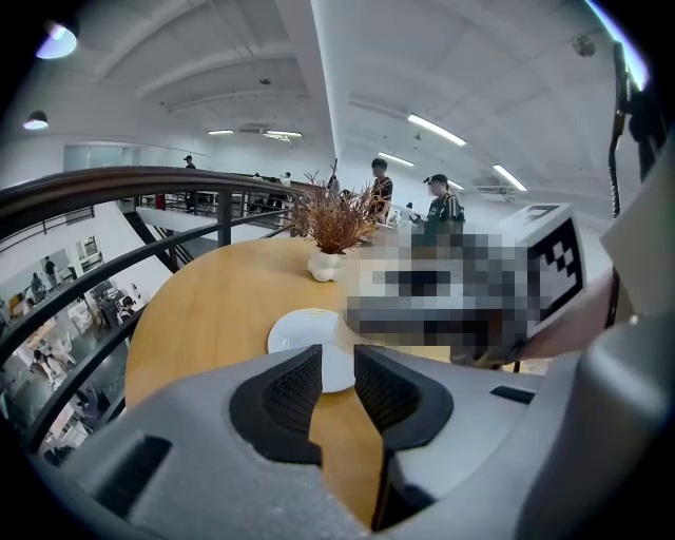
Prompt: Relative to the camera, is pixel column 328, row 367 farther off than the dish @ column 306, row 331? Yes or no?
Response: no

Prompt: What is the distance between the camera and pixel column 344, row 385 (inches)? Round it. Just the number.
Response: 7

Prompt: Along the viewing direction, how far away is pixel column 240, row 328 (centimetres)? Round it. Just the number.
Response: 22

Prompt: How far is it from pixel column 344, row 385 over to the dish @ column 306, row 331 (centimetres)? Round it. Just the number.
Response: 10

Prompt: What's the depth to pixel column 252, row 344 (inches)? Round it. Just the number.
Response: 8

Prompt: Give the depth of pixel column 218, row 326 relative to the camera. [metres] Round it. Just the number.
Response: 0.20

